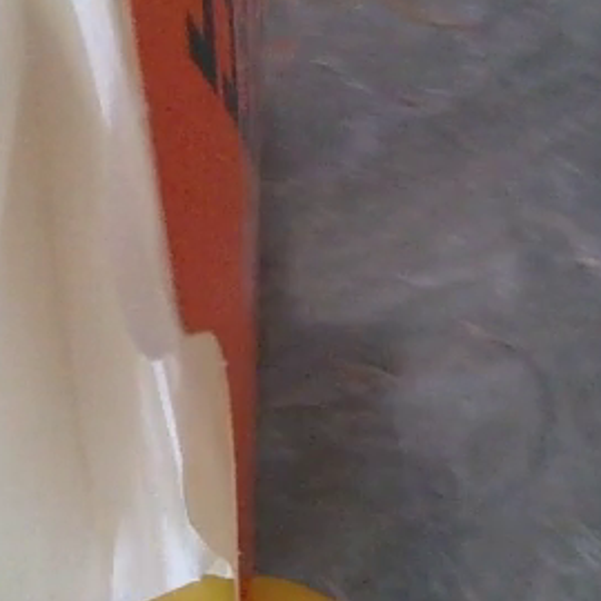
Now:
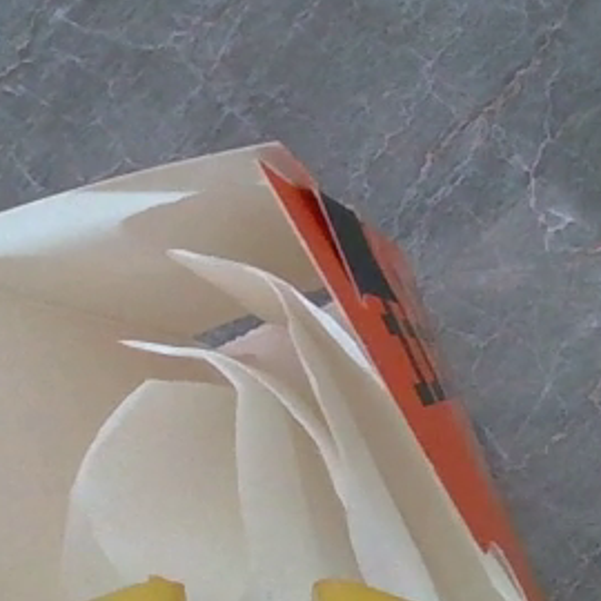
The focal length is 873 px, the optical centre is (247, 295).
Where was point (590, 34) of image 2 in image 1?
out of view
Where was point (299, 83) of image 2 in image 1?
out of view
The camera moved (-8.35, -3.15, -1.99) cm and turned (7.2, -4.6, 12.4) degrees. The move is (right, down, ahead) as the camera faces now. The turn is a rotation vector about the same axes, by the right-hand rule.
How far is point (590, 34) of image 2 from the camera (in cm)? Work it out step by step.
In image 1: out of view, so can't triangulate
Depth ≈ 22.2 cm
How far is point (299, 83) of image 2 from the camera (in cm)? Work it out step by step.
In image 1: out of view, so can't triangulate
Depth ≈ 23.5 cm
